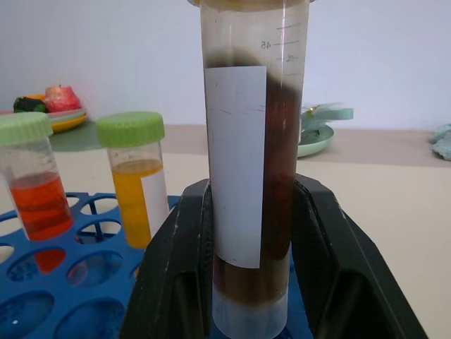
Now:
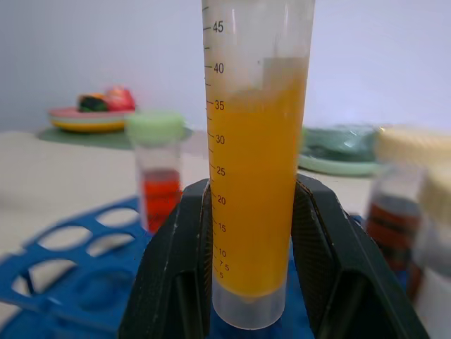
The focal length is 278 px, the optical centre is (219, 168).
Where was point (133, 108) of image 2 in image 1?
[79, 107]
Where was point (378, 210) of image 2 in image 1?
hidden
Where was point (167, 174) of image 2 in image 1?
[33, 178]
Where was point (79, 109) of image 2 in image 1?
[13, 112]
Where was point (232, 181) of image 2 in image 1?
moved
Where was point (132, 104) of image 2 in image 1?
[78, 104]
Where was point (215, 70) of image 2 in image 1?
moved
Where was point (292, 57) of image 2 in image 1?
moved
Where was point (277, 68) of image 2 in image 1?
moved
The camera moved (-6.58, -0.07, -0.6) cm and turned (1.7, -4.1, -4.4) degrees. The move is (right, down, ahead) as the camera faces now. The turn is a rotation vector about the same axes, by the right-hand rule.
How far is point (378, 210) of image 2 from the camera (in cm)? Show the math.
In image 1: hidden, so can't triangulate
Depth by eye ≈ 15.4 cm
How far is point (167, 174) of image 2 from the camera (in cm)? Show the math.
In image 1: (33, 178)
Lens distortion: small
Corrected for the turn = (33, 178) rotated by (-1.7, 4.1, 4.4) degrees = (60, 173)
Parallax in x = 60 − 167 = -107 px
Pixels from centre = 60 − 219 = -159 px
Depth = (focal length × move right − pixels from centre × move ahead) ÷ parallax = (278 × (-6.58) − (-159) × (-0.6)) ÷ (-107) = (-1829.24 − 95.4) ÷ (-107) = -1924.64 ÷ (-107) = 18.0 cm
